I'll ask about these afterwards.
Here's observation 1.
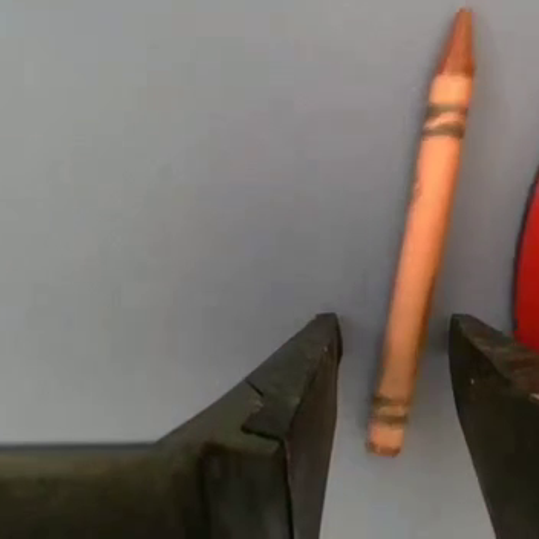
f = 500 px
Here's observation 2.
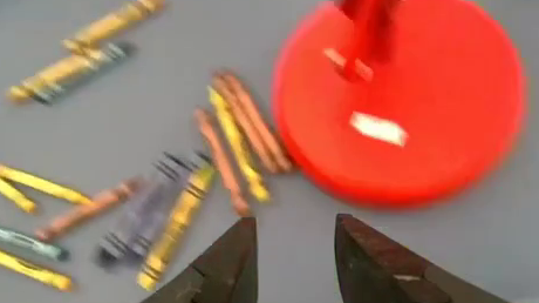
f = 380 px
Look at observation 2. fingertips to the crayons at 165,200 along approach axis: 14.5 centimetres
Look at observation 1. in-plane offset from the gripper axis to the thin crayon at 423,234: 0.5 centimetres to the right; 2.6 centimetres up
